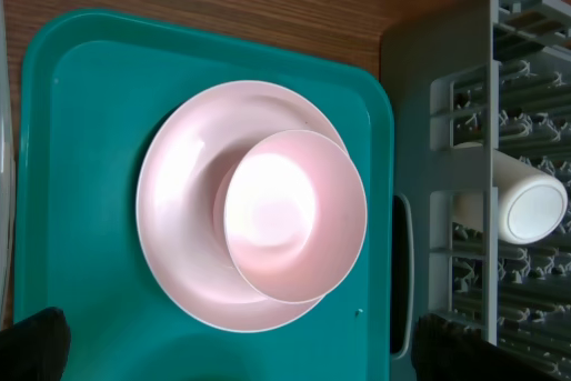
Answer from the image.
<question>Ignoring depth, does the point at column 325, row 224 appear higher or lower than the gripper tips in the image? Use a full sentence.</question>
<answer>In the image, the point at column 325, row 224 appears higher than the gripper tips.</answer>
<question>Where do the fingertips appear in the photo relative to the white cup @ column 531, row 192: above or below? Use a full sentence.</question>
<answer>In the photo, the fingertips are below the white cup @ column 531, row 192.</answer>
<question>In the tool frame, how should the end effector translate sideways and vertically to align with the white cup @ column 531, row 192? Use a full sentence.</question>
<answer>In the end effector's frame, pointing the fingers straight at the white cup @ column 531, row 192 calls for a shift of 21.4 centimeters to the right and 3.8 centimeters down.</answer>
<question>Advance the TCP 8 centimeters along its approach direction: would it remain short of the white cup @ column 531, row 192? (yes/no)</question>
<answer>Yes.</answer>
